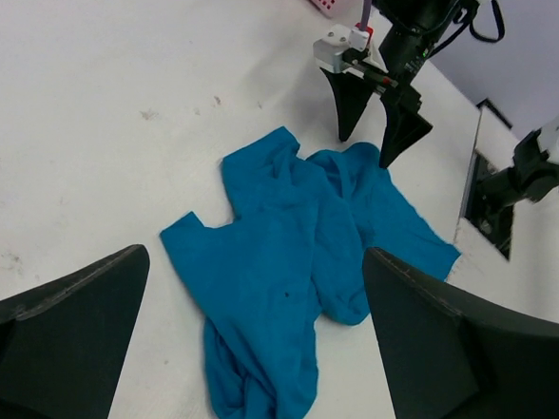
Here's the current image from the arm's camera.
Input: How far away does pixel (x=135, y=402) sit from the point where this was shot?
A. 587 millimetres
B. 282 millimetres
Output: B. 282 millimetres
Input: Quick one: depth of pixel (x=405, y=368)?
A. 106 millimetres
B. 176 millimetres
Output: A. 106 millimetres
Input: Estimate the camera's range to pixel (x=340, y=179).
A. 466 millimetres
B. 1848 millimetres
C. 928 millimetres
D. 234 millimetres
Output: A. 466 millimetres
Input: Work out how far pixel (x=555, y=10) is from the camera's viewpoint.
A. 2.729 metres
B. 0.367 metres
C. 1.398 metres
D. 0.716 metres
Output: D. 0.716 metres
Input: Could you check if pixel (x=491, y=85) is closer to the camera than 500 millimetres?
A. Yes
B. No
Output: B. No
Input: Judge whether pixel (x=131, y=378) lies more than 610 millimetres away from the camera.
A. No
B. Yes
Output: A. No
